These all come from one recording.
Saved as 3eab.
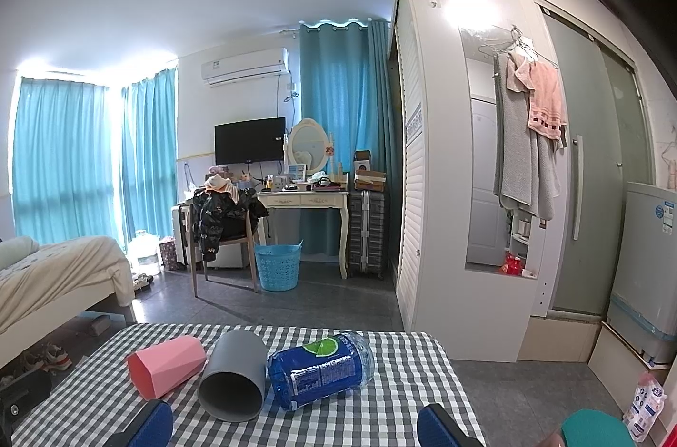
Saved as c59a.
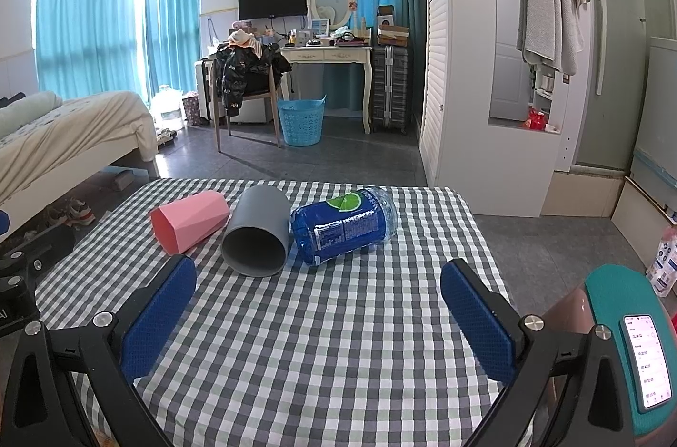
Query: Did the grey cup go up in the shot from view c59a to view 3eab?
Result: no
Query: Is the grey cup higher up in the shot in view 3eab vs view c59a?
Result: no
